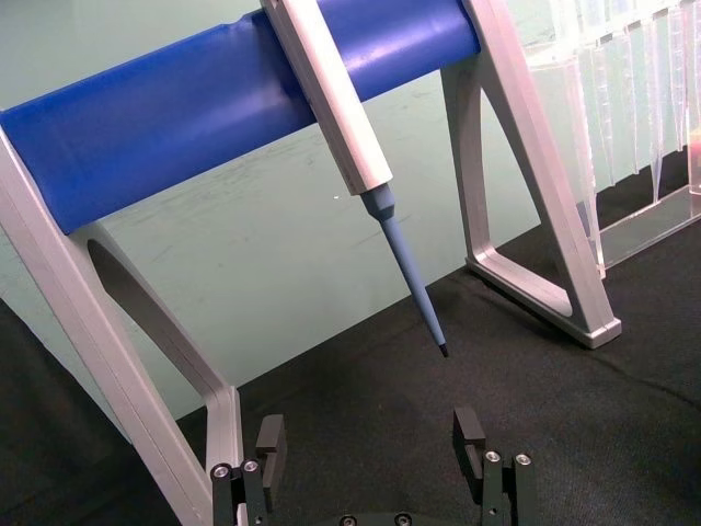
camera proximity the surface at x=652, y=438 vs the surface at x=37, y=93: surface at x=652, y=438
real distance the surface at x=673, y=362 to the surface at x=37, y=93 (meters): 0.702
which nearer the surface at x=204, y=415 vs the surface at x=520, y=384: surface at x=520, y=384
the surface at x=673, y=362 camera distance (meters): 0.272
depth to the surface at x=202, y=430 (meters): 0.379
camera depth of the surface at x=674, y=226 (meters): 0.375
